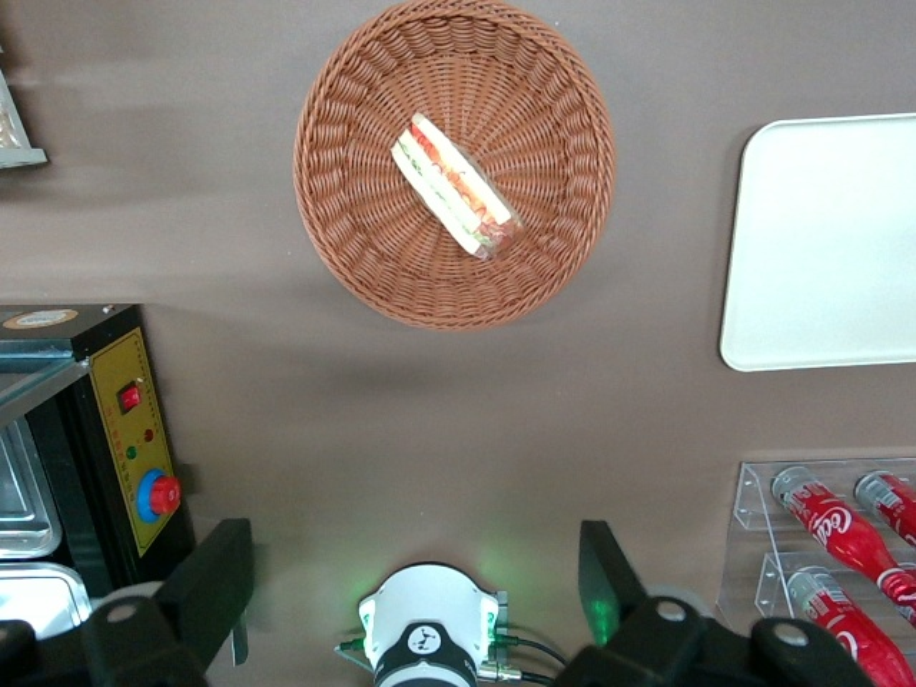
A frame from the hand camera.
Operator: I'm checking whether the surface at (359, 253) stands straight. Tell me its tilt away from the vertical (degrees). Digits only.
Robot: 36
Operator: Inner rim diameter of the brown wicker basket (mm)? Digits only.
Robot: 273
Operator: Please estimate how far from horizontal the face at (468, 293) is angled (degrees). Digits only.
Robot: 49
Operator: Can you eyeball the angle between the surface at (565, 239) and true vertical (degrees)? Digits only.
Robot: 32
